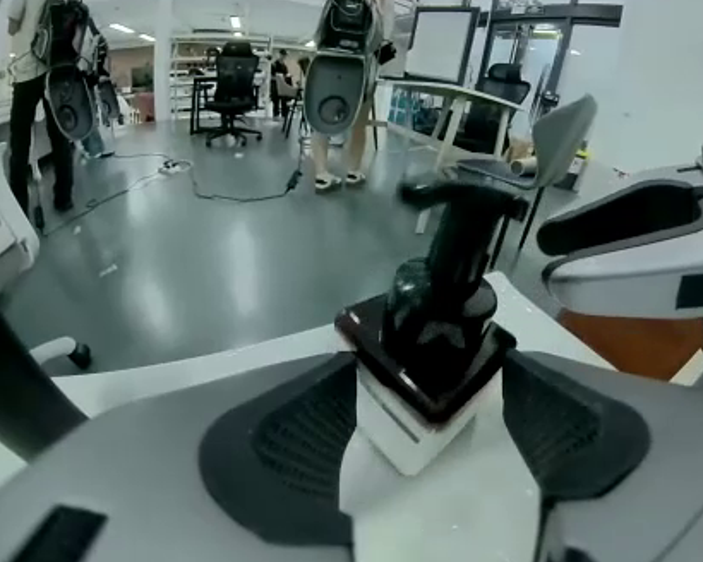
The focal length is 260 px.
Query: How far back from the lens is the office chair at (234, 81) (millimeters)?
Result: 2342
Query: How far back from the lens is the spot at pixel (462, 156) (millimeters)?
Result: 1134
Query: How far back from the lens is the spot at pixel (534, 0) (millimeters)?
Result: 1841
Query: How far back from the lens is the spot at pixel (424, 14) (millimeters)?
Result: 917
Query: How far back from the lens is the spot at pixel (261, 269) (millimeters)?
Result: 1036
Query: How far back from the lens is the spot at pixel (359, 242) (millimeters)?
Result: 1208
